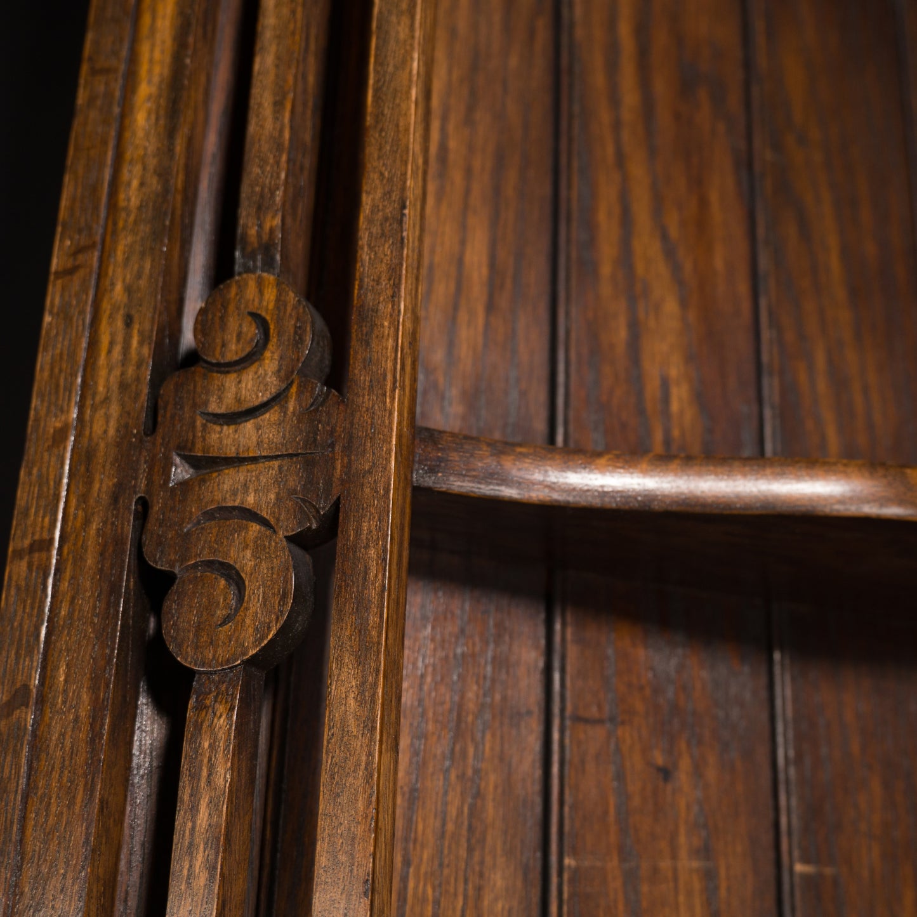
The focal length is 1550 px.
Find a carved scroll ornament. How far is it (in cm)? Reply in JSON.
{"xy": [242, 475], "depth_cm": 45.1}
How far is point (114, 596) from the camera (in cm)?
44.5
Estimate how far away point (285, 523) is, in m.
0.441
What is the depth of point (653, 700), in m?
0.558
